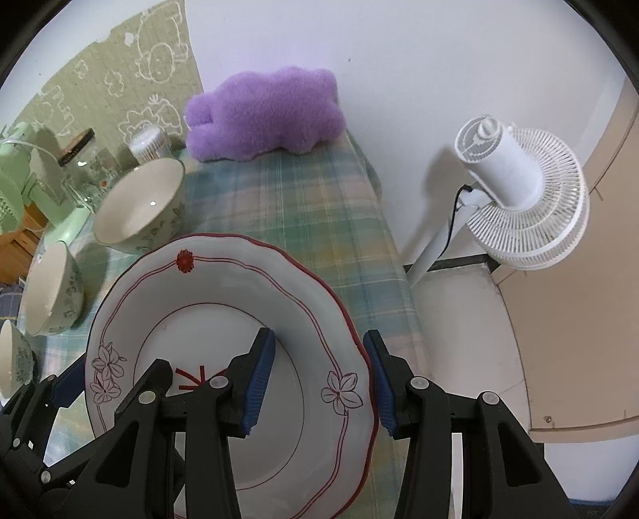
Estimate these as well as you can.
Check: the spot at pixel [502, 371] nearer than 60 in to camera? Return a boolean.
true

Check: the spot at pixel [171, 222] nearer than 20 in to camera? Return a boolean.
true

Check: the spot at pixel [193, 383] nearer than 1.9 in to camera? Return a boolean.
false

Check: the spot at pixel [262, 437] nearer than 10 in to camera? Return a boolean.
true

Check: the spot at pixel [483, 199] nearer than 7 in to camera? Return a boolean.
false

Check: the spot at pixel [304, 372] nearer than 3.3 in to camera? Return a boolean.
false

